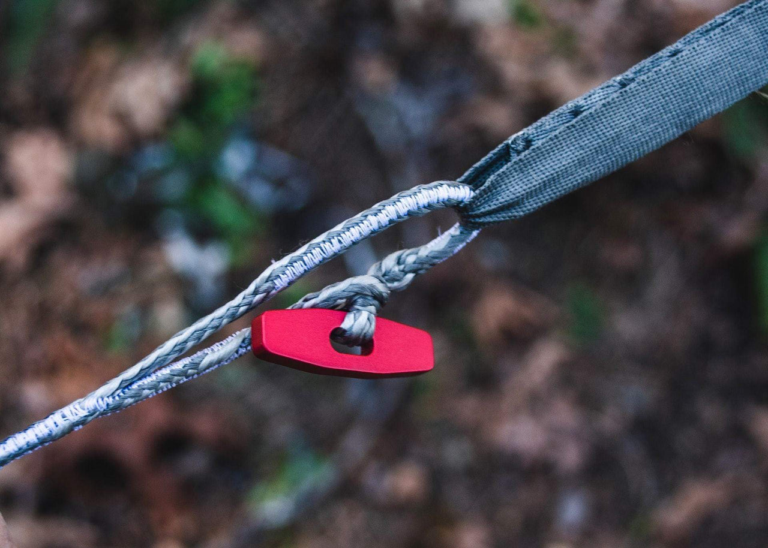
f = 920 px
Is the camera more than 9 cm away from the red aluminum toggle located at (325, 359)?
yes
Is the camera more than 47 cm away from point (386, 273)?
no
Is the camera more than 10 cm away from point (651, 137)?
yes
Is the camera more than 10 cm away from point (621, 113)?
yes
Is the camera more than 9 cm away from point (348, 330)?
yes
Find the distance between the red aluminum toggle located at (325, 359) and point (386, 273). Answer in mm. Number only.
25
